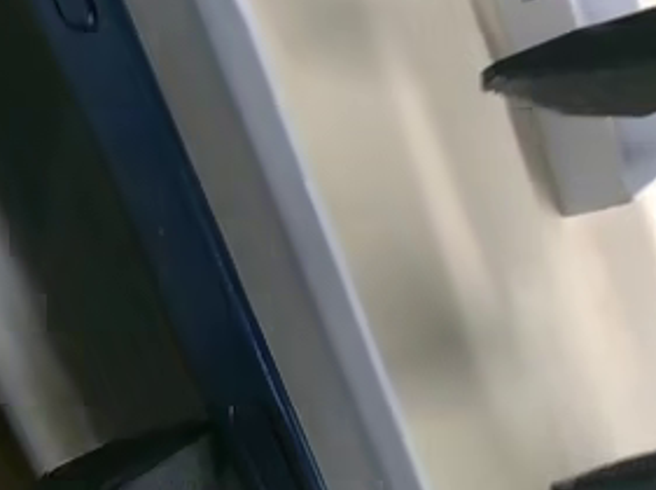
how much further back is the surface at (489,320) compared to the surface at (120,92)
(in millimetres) about 184 millimetres
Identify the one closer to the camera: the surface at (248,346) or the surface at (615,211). the surface at (248,346)
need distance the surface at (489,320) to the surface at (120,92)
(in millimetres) about 200 millimetres
